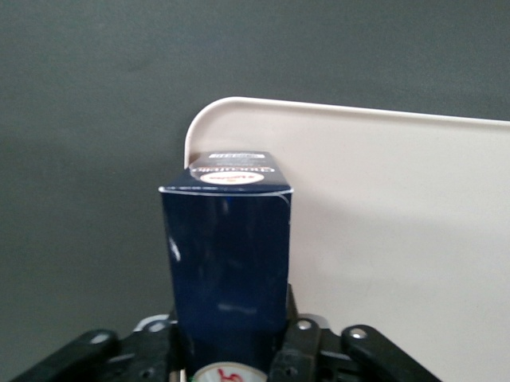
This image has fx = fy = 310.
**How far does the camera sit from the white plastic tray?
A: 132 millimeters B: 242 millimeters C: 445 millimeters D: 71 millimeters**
B

